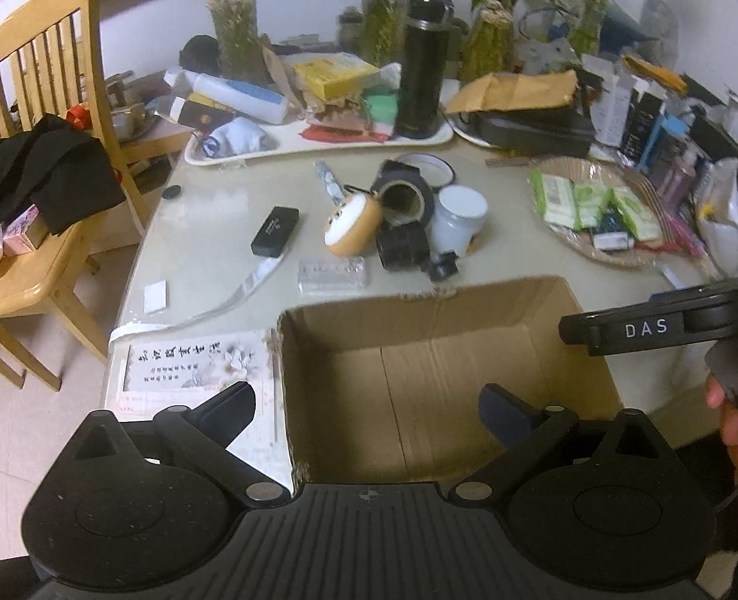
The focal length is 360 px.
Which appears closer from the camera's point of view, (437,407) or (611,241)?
(437,407)

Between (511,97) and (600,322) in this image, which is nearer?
(600,322)

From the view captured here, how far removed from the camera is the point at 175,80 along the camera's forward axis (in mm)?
417

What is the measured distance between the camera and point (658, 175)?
1.546ft

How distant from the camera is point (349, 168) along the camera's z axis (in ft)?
1.528

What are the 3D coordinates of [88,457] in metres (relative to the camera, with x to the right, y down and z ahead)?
(-0.070, 0.039, 0.061)

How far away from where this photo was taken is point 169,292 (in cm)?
33.9

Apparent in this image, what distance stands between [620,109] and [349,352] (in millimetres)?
683

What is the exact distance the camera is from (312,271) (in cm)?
35.2

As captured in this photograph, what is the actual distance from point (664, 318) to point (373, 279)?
273 mm

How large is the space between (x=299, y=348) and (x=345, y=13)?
0.928 meters

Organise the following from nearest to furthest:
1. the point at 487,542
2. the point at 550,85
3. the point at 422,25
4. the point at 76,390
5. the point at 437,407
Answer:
the point at 487,542 → the point at 437,407 → the point at 422,25 → the point at 550,85 → the point at 76,390

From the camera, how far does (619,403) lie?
196 millimetres

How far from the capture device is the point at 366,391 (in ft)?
0.926

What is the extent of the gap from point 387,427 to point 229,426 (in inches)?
6.89

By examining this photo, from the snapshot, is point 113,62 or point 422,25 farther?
point 113,62

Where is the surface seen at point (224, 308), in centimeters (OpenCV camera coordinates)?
(-14.3, 0.8, 33.0)

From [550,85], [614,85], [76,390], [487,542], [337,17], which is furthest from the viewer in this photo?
[337,17]

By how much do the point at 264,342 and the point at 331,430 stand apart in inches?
4.05

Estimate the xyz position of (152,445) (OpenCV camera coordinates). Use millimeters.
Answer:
(-60, 40, 79)

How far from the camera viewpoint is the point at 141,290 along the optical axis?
13.33 inches

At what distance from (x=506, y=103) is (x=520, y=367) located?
1.227 feet

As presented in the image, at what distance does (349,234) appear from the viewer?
13.23 inches
